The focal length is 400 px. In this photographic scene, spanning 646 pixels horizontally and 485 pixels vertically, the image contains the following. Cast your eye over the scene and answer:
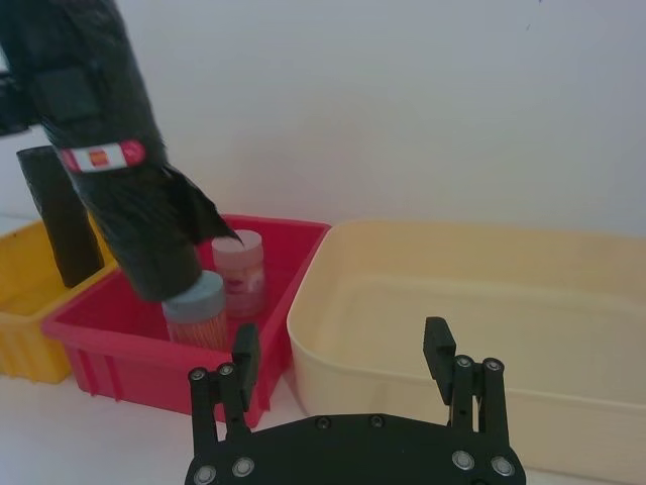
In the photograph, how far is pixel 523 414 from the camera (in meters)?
0.23

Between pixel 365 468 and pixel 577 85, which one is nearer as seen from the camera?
pixel 365 468

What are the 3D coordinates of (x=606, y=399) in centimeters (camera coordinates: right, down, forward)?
(22.9, 12.8, 31.9)

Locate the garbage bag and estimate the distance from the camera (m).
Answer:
(111,153), 0.210 m

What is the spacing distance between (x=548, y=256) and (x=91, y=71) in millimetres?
449

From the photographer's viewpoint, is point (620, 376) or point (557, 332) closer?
point (620, 376)

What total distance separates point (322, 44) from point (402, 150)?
0.15 meters

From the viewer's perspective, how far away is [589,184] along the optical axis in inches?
17.94

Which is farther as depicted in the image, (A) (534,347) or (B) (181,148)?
(B) (181,148)

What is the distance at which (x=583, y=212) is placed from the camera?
47.0 centimetres

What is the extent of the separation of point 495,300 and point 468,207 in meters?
0.12

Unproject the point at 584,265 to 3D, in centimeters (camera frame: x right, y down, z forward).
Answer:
(28.7, 2.6, 43.3)

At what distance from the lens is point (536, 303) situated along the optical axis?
438mm

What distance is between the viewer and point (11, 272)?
0.45 m

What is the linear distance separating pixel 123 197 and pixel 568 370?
0.38m

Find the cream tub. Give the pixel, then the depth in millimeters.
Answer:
(475, 304), 438 millimeters

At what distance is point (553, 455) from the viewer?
0.24 meters

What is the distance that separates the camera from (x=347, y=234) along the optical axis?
18.07 inches

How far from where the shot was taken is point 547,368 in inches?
13.77
